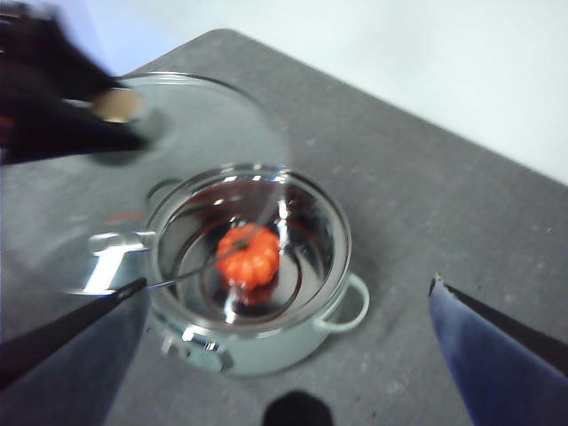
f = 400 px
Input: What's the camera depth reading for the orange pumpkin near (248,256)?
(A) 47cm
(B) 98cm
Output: A
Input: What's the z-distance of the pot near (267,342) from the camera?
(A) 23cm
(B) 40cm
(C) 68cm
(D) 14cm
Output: B
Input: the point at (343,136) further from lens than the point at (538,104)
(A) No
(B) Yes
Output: B
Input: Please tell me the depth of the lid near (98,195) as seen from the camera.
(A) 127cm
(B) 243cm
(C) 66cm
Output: C
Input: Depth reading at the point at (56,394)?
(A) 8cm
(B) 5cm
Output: A
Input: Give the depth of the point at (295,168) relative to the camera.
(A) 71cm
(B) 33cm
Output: A
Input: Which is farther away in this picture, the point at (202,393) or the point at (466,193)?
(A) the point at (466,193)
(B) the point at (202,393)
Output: A
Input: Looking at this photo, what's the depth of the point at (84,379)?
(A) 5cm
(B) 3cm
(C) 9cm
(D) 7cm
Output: C
